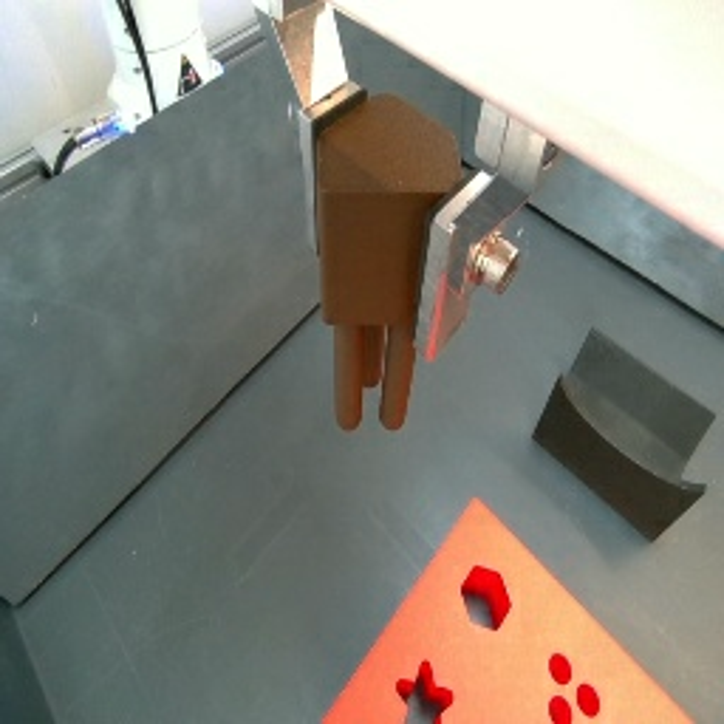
[request] Is the spot at <380, 538> nearer the camera than the spot at <584, 643> is? Reply YES or NO.
[reply] NO
[request] Camera distance of the spot at <527, 89>?
[reply] 2.8 inches
[request] Determine whether the spot at <487, 620> is located at a distance greater than 6 inches from the camera. Reply YES or NO.
[reply] YES
[request] depth check: the spot at <564, 108> vs the spot at <230, 354>, which is farther
[reply] the spot at <230, 354>
[request] What's the z-distance of the spot at <533, 171> from the camera?
[reply] 3.7 inches
